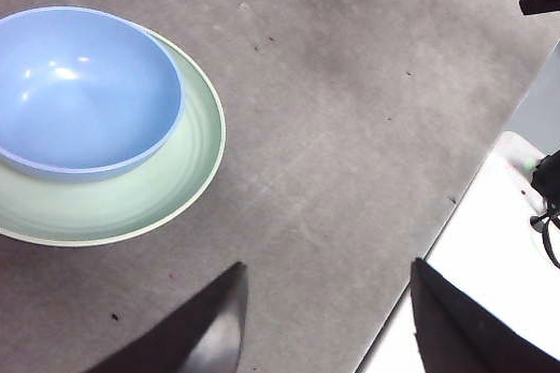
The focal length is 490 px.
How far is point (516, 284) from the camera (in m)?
0.463
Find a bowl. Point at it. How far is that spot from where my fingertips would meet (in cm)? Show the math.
Where the fingertips would meet: pixel (334, 274), depth ≈ 12.3 cm
Bowl: pixel (76, 87), depth ≈ 35.1 cm
Forward = object depth - fingertip depth = 35.1 - 12.3 = 22.8 cm
Right of the fingertips ≈ -18.2 cm
Down from the fingertips ≈ -8.0 cm
Distance = √(forward² + right² + down²) = √(22.8² + (-18.2)² + (-8.0)²) = 30.3 cm
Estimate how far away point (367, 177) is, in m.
0.459
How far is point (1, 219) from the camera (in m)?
0.286
